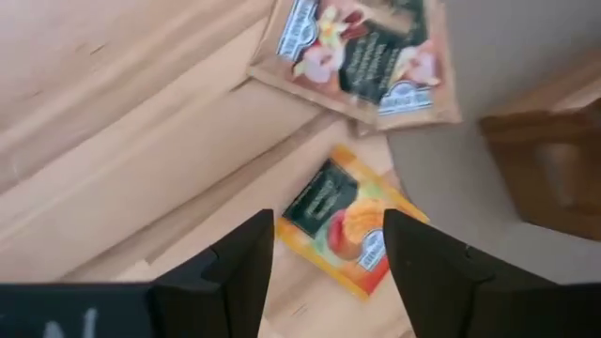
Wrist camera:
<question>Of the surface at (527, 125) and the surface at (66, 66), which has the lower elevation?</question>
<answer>the surface at (66, 66)</answer>
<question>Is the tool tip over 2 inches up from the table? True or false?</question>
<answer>true</answer>
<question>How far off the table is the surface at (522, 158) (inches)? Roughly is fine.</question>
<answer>1 inch</answer>
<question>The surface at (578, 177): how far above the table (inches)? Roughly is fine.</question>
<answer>2 inches</answer>
